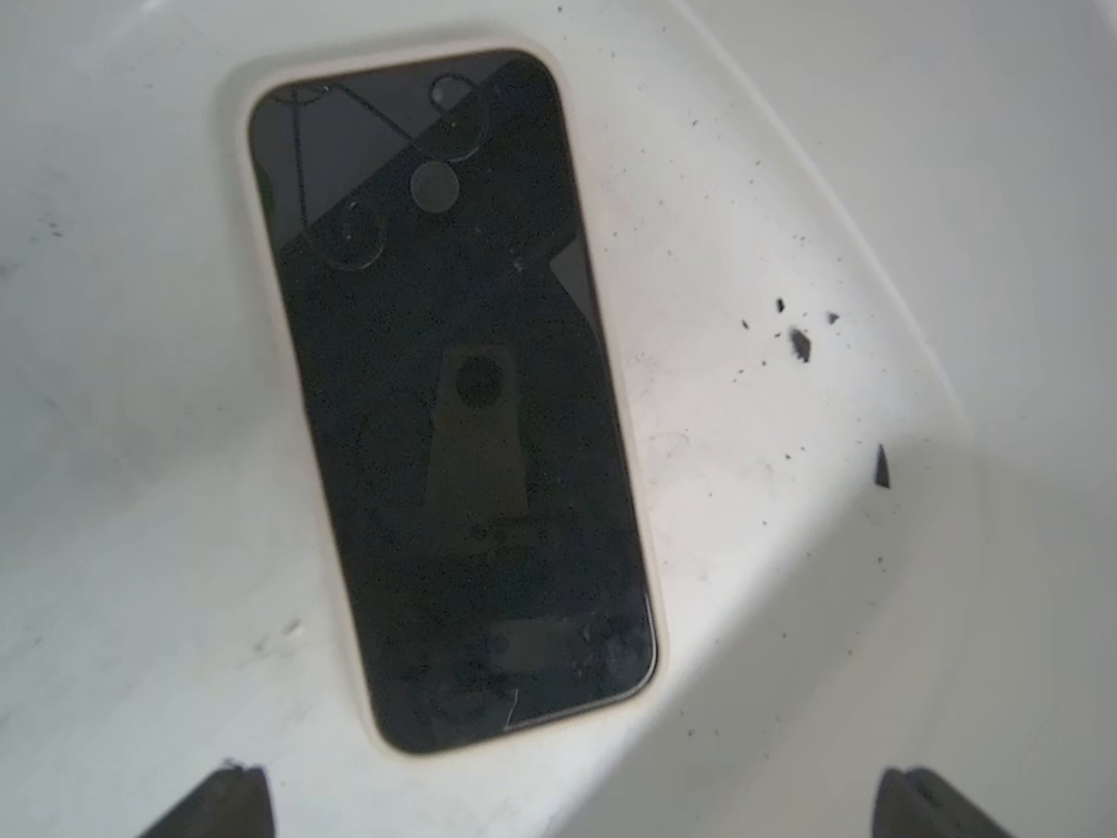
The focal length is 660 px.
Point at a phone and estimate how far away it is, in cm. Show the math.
Pixel: (415, 177)
Opposite edges: (309, 427), (611, 370)
Size in pixels = sqrt((611 - 309)^2 + (427 - 370)^2) = 307 px
Physical size: about 7.1 cm
Distance from the camera = focal length * physical size / size in pixels = 660 * 7.1 / 307 = 15.3 cm
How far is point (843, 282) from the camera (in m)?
0.166
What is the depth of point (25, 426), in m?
0.143
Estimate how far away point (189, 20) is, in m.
0.140
